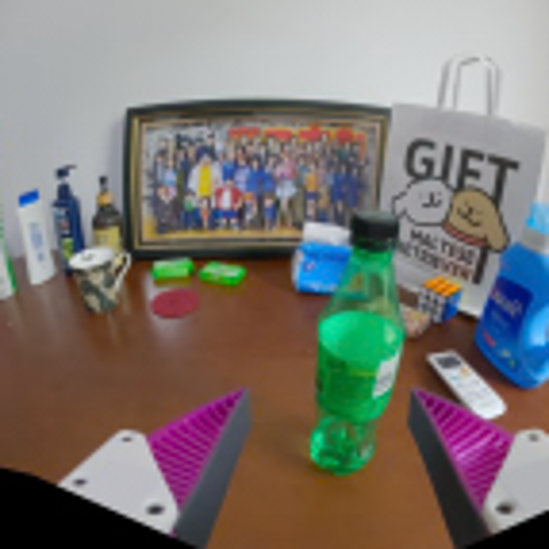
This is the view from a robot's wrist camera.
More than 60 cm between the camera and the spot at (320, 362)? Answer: no
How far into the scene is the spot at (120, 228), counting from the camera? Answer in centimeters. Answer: It's about 67.6 cm away.
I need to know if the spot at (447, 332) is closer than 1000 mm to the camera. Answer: yes
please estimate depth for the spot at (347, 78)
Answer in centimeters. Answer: It's about 68.1 cm away.
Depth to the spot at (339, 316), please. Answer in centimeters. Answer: Close to 21.9 cm.
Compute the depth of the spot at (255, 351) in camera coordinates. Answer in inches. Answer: Roughly 18.5 in.
